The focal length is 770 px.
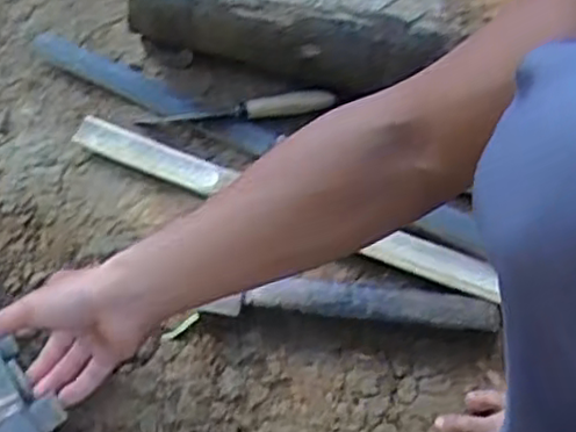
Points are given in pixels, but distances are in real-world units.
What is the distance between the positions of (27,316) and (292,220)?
0.731ft

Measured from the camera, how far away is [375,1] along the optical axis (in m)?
0.72

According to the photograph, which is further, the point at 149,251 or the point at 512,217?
the point at 149,251

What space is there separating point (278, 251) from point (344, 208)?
5.7cm

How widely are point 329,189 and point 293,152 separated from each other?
0.112 feet

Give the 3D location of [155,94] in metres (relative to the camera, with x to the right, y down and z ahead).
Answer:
(-0.137, -0.125, 0.789)

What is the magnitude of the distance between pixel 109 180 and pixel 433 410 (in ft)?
1.20

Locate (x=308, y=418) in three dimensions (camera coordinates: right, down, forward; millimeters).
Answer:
(17, 171, 657)

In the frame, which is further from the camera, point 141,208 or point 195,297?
point 141,208

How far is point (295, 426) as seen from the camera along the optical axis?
0.65m

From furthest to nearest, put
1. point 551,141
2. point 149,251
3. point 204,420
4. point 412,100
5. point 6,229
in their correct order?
point 6,229 > point 204,420 > point 149,251 > point 412,100 > point 551,141

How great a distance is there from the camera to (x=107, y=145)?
2.488 feet

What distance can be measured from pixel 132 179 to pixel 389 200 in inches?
12.65

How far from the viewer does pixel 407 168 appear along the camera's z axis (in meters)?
0.48

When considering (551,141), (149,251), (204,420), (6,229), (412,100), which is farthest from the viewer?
(6,229)

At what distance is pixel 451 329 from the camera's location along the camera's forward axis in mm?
675

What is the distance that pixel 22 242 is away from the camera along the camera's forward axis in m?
0.72

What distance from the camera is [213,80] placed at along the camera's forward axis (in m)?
0.78

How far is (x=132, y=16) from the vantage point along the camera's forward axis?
74.3 centimetres

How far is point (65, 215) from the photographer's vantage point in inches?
28.89

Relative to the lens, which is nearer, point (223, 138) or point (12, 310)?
point (12, 310)

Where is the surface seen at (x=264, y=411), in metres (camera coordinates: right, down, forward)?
(-0.020, 0.165, 0.655)

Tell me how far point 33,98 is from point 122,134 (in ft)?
0.41
